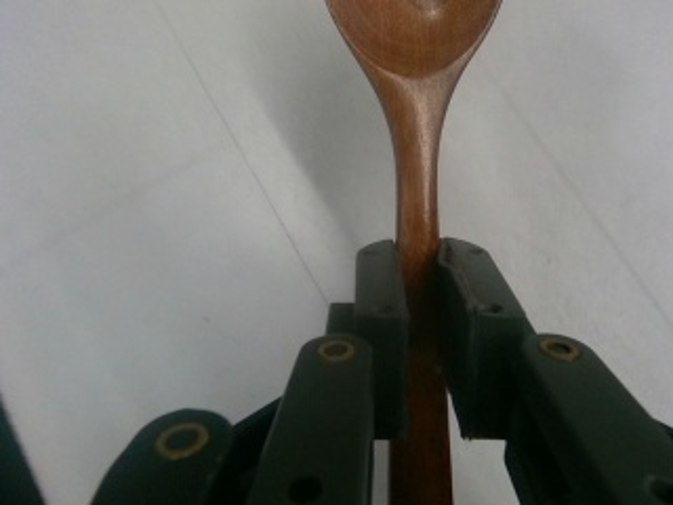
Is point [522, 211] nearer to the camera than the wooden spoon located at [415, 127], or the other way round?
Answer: The wooden spoon located at [415, 127] is in front.
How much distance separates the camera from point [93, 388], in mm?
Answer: 160 millimeters.
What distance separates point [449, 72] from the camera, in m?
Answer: Around 0.089 meters.
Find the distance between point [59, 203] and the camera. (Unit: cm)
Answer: Approximately 17.3 centimeters.
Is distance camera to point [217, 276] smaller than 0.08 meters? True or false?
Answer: false
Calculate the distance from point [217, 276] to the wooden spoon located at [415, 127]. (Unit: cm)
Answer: Estimated: 9.7 centimeters.
